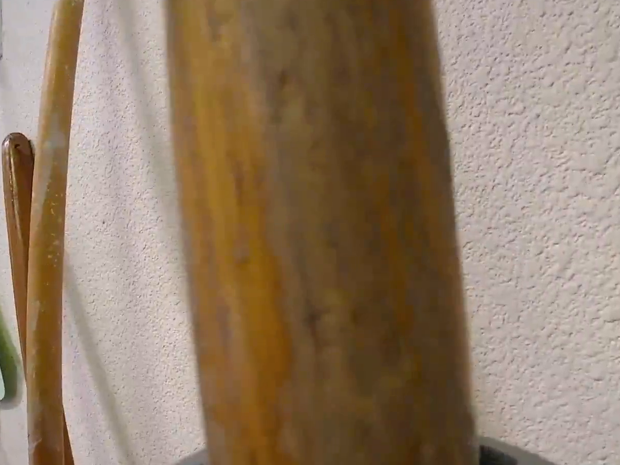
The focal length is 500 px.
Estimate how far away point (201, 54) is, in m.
0.06
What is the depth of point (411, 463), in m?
0.07
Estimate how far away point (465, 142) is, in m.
0.25
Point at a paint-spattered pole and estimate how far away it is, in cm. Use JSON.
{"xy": [301, 33], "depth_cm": 6.0}
